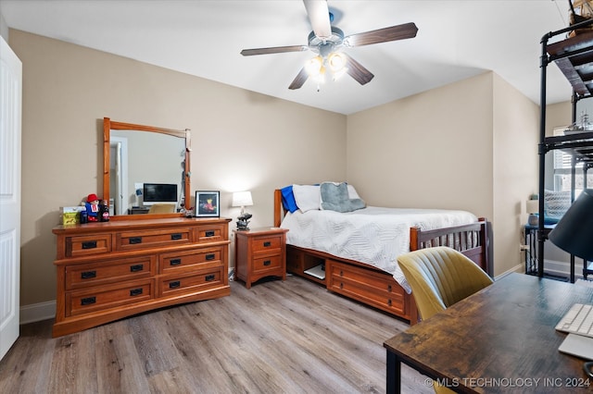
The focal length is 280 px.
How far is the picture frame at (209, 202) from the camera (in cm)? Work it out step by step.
Edge pixels: (207, 190), (207, 217)
Real span ≈ 30.5 cm
Span in the image = 217 − 190 = 27 px
Distance from the camera = focal length × real span ÷ span in the image = 280 × 30.5 ÷ 27 = 316.3 cm
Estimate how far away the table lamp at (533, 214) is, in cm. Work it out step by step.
Edge pixels: (532, 199), (532, 225)
Real span ≈ 34.5 cm
Span in the image = 225 − 199 = 26 px
Distance from the camera = focal length × real span ÷ span in the image = 280 × 34.5 ÷ 26 = 371.5 cm
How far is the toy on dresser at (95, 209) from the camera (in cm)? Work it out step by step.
Edge pixels: (93, 193), (93, 221)
Real span ≈ 27.3 cm
Span in the image = 221 − 193 = 28 px
Distance from the camera = focal length × real span ÷ span in the image = 280 × 27.3 ÷ 28 = 273.0 cm
